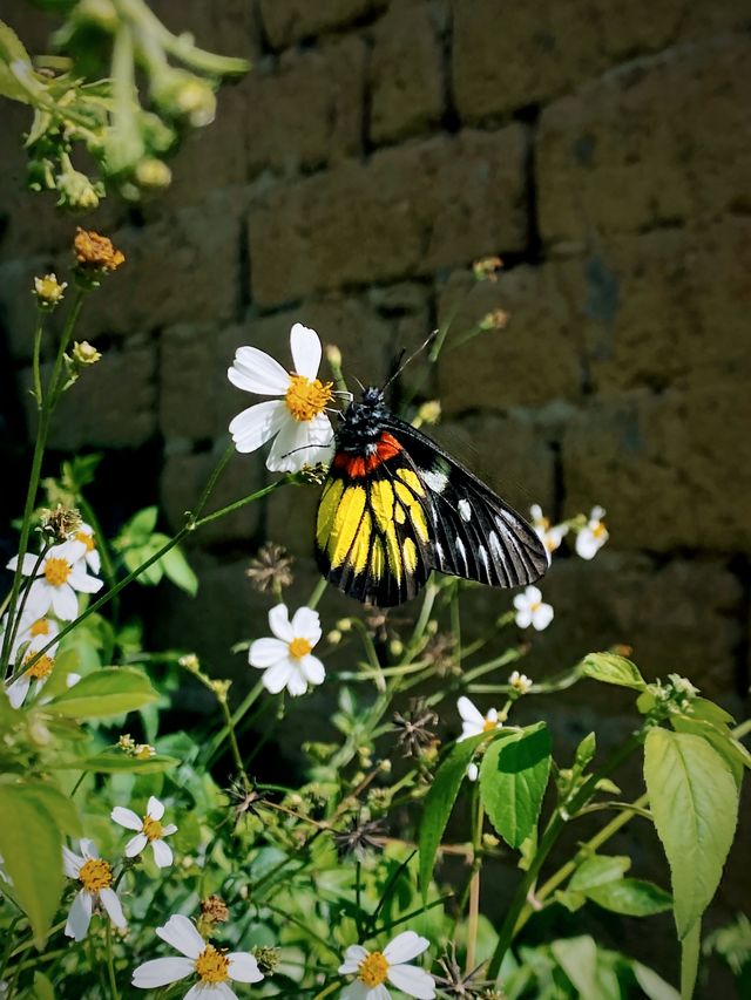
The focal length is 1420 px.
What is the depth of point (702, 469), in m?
0.387
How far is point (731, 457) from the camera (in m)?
0.380
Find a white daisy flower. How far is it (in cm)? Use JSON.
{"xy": [288, 410], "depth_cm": 26.3}
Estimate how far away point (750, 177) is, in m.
0.375
